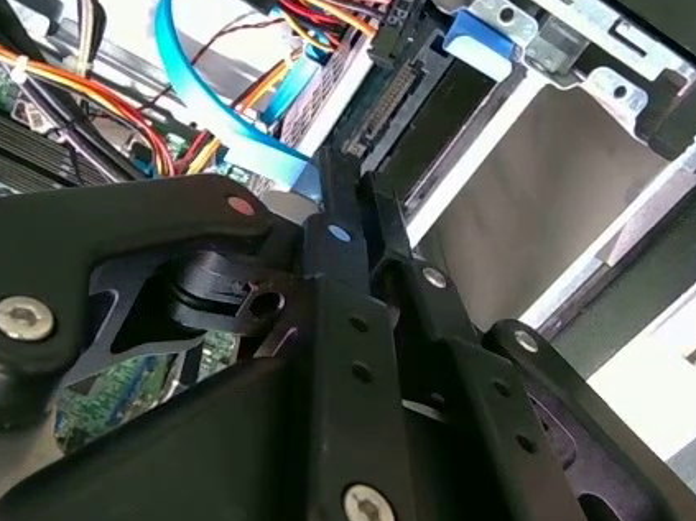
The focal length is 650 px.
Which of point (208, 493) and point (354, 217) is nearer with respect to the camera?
point (208, 493)

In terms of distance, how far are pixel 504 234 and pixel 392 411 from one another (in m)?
0.20

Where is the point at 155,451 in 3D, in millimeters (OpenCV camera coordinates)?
(-20, 20, 67)

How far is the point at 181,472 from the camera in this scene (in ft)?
0.22

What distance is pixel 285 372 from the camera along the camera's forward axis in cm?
8.8

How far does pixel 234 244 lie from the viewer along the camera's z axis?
10.6 centimetres

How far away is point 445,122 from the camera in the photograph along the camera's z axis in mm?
173

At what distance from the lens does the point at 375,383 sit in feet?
0.27

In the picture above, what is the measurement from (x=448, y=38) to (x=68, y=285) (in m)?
0.11

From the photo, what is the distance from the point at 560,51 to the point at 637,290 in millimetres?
66

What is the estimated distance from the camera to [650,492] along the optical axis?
0.314 ft

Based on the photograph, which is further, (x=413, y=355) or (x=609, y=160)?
(x=609, y=160)

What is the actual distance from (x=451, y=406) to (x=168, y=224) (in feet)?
0.16

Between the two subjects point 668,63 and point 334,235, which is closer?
point 334,235

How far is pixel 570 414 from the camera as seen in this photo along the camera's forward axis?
108mm

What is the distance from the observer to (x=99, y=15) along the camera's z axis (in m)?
0.25

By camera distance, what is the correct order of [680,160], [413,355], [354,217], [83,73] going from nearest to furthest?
1. [413,355]
2. [354,217]
3. [680,160]
4. [83,73]

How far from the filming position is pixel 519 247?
0.25 m

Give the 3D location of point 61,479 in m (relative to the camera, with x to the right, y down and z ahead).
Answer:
(-0.027, 0.021, 0.060)

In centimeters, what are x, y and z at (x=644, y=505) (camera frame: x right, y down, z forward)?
(4.1, 3.4, 9.5)

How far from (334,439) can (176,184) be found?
0.06 meters

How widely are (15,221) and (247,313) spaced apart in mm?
41

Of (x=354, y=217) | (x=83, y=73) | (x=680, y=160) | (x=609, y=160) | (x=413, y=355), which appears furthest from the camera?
(x=83, y=73)
